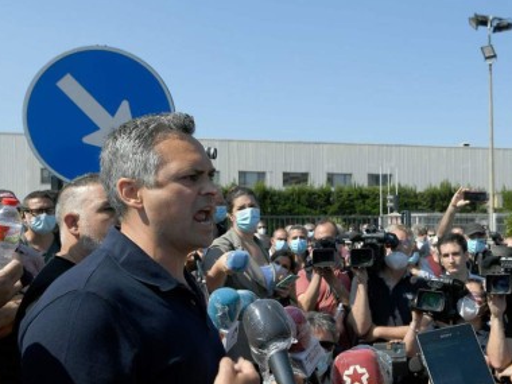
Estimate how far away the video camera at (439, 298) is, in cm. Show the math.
Edge pixels: (411, 292), (468, 292)
Actual span ≈ 33.8 cm
Span in the image = 468 - 411 = 57 px
Focal length ≈ 710 px
Distance = focal length · actual span / span in the image = 710 · 33.8 / 57 = 421.0 cm
